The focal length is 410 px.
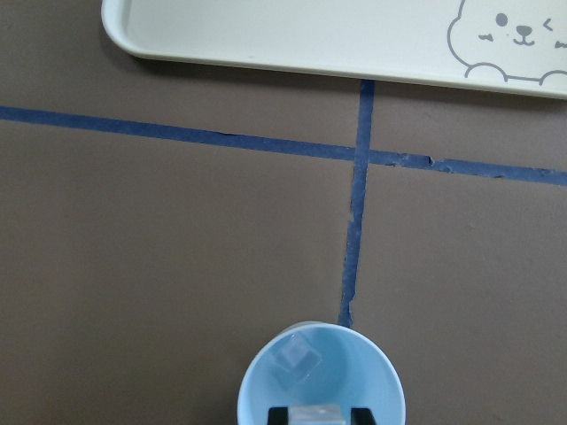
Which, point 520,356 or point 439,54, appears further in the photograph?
point 439,54

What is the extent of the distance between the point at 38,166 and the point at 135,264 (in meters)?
0.097

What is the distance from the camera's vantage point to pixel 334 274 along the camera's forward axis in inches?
10.89

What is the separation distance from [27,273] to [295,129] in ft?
0.677

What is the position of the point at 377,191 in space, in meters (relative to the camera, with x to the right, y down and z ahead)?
(0.065, -0.014, 0.284)

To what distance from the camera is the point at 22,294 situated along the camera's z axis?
10.76 inches

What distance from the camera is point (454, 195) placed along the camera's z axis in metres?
0.284

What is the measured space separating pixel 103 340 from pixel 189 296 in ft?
0.206

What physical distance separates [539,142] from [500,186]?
4.4 centimetres

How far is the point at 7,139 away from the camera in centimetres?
28.6

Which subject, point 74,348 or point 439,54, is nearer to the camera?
point 74,348

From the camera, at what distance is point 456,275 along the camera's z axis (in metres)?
0.277

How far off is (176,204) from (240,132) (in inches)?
2.63

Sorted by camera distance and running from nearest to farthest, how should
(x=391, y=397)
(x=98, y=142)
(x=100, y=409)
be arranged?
(x=391, y=397), (x=100, y=409), (x=98, y=142)

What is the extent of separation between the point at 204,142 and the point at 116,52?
0.304 ft

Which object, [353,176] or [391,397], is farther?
[353,176]

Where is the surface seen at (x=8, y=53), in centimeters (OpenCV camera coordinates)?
(-19.9, -11.4, 29.4)

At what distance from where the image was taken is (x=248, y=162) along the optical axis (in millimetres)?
286

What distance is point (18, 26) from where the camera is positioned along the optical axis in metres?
0.297

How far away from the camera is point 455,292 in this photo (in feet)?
0.905

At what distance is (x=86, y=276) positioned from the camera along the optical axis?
0.275m

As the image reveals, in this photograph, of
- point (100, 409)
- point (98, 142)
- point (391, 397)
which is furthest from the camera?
point (98, 142)

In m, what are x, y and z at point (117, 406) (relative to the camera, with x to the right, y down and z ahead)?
(-0.108, 0.127, 0.265)
